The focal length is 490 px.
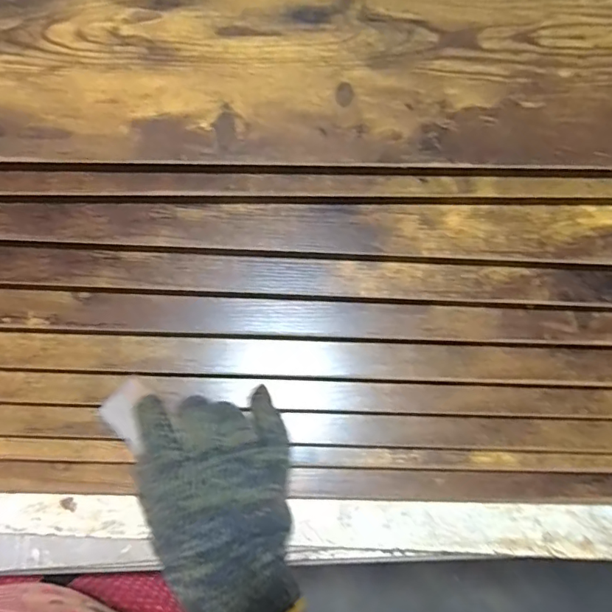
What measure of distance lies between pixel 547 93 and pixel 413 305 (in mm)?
185

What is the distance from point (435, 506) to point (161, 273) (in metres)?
0.279

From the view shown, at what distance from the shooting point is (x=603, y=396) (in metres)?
0.375

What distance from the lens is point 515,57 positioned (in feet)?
1.235

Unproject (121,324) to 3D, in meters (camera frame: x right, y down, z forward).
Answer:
(-0.135, 0.013, 0.346)

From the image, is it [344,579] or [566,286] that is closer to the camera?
[566,286]

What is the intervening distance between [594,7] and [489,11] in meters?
0.085

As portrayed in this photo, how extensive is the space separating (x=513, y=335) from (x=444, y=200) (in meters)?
0.109

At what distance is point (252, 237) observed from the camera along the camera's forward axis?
346 millimetres

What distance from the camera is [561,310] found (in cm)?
36.0

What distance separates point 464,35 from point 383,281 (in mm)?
203

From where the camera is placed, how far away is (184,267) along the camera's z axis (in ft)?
1.151

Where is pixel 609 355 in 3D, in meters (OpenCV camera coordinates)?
(0.224, 0.036, 0.374)

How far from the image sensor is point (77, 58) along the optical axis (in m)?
0.357

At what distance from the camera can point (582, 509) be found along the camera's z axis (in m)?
0.397

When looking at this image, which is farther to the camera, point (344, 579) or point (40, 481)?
point (344, 579)

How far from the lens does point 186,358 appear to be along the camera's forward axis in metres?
0.352

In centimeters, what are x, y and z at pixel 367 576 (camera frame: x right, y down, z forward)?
(15.7, 70.4, 127.8)

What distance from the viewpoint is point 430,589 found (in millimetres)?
1239

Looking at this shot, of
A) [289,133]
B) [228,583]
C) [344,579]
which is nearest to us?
[228,583]

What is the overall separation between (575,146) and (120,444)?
15.79 inches

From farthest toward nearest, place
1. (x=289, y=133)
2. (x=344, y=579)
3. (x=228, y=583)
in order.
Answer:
(x=344, y=579), (x=289, y=133), (x=228, y=583)

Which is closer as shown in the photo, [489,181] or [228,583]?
[228,583]
